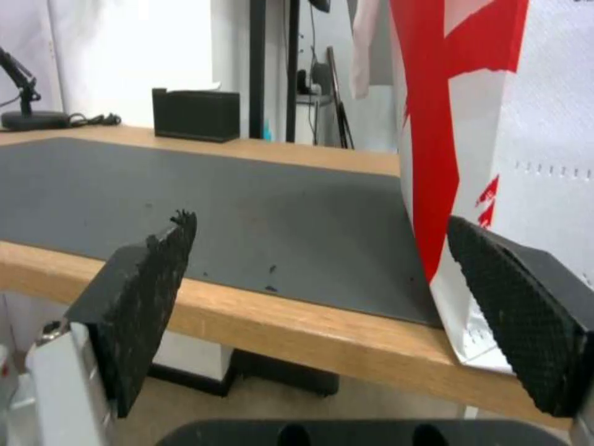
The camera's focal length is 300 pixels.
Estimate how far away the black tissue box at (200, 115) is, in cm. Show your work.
Physical size ≈ 22.5 cm
Edge pixels: (153, 113), (239, 117)
Size in pixels = √((239 - 153)² + (117 - 113)²) = 86 px
Depth = focal length · physical size / size in pixels = 300 · 22.5 / 86 = 78.5 cm
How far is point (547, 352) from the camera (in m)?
0.078
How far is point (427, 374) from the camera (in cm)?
21.9
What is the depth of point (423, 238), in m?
0.242
